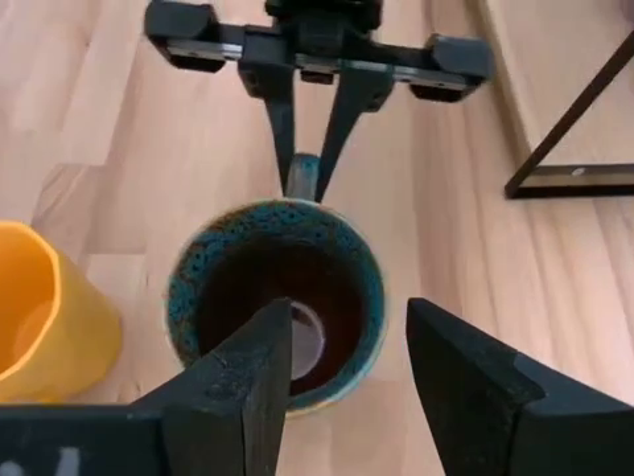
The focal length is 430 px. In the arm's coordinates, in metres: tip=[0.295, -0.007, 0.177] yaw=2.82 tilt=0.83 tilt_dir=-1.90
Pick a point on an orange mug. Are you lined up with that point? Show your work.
Orange mug: at (7, 324)
Going straight down, the gripper lands at: (327, 399)
Offset right in the picture ≈ -0.206 m
Offset up in the picture ≈ 0.040 m
Picture right, in the arm's axes = (cos(yaw), sin(yaw)) = (cos(2.82), sin(2.82)) = (-0.949, 0.316)
Picture up, in the arm's axes = (-sin(yaw), cos(yaw)) = (-0.316, -0.949)
Move = offset right × picture right + offset up × picture up = -0.206 × (-0.949, 0.316) + 0.040 × (-0.316, -0.949) = (0.183, -0.103) m
Target = tip + move = (0.295, -0.007) + (0.183, -0.103) = (0.478, -0.110) m
Distance to move = √(0.183² + (-0.103)²) = 0.210 m
Lined up (within 0.02 m)? 0.210 ≥ 0.02, so no
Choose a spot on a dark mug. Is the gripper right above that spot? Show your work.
Dark mug: at (280, 250)
Going straight down, the gripper lands at: (327, 399)
Offset right in the picture ≈ -0.028 m
Offset up in the picture ≈ 0.070 m
Picture right, in the arm's axes = (cos(yaw), sin(yaw)) = (cos(2.82), sin(2.82)) = (-0.949, 0.316)
Picture up, in the arm's axes = (-sin(yaw), cos(yaw)) = (-0.316, -0.949)
Move = offset right × picture right + offset up × picture up = -0.028 × (-0.949, 0.316) + 0.070 × (-0.316, -0.949) = (0.004, -0.075) m
Target = tip + move = (0.295, -0.007) + (0.004, -0.075) = (0.299, -0.082) m
Distance to move = √(0.004² + (-0.075)²) = 0.075 m
Lined up (within 0.02 m)? 0.075 ≥ 0.02, so no
